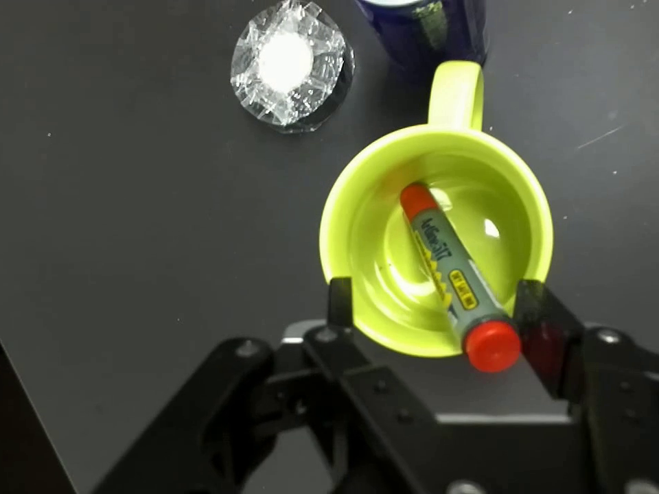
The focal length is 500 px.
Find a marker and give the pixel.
(449,263)
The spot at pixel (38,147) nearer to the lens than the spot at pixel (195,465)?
no
